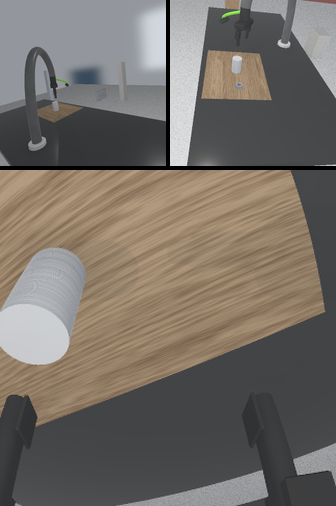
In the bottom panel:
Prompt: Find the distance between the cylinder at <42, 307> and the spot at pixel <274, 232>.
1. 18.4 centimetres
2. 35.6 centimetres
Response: 1

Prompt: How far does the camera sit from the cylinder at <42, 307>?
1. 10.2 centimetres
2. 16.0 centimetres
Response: 2

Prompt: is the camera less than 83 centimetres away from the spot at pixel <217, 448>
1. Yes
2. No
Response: 1

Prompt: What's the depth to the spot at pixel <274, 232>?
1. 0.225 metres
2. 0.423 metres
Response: 1

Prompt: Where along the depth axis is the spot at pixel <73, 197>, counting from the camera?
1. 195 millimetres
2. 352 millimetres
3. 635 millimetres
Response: 1

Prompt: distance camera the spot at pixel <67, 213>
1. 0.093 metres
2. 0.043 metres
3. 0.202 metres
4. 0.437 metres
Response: 3

